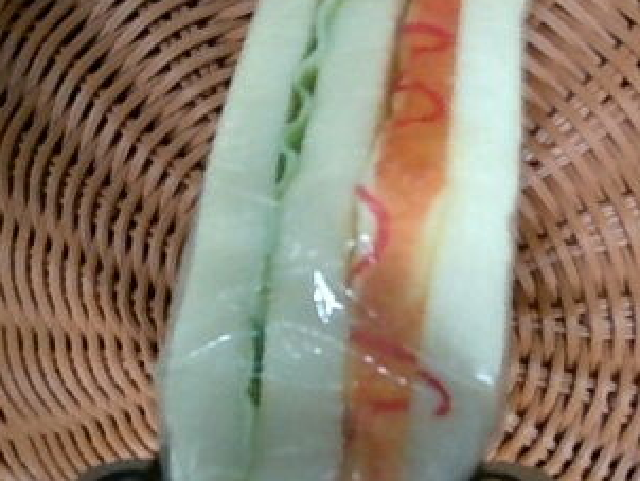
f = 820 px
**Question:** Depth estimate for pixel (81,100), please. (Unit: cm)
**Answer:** I'd estimate 20.2 cm.

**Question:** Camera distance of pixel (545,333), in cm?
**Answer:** Roughly 19.1 cm from the viewpoint.

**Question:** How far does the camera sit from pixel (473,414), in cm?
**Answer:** It's 12.0 cm away.

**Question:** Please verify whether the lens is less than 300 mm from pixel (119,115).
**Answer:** yes

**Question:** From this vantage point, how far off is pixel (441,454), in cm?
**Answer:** 11.9 cm or so.

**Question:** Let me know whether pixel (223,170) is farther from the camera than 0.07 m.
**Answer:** yes

